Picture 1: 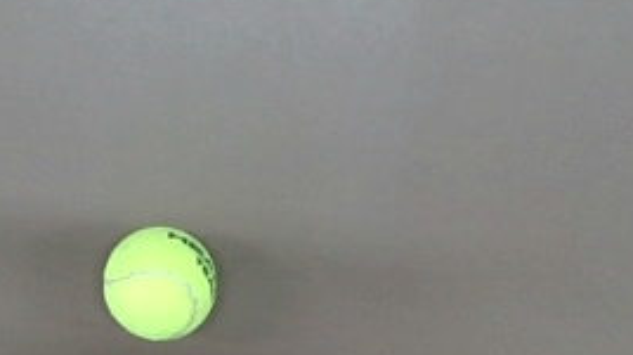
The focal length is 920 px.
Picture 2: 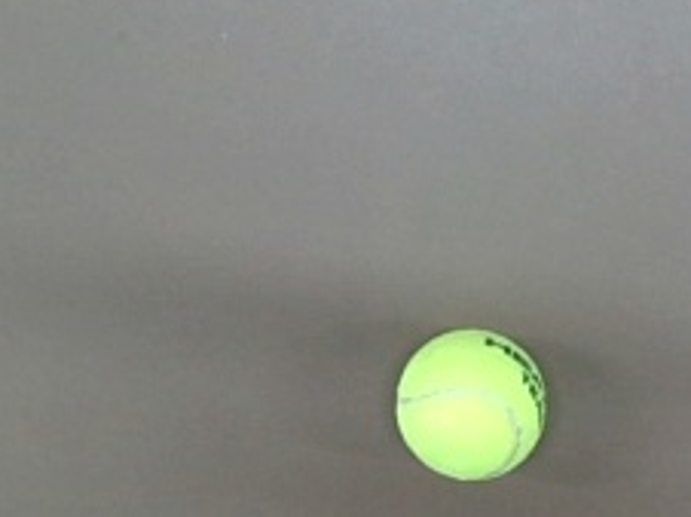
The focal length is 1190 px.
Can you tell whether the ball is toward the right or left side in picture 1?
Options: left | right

left

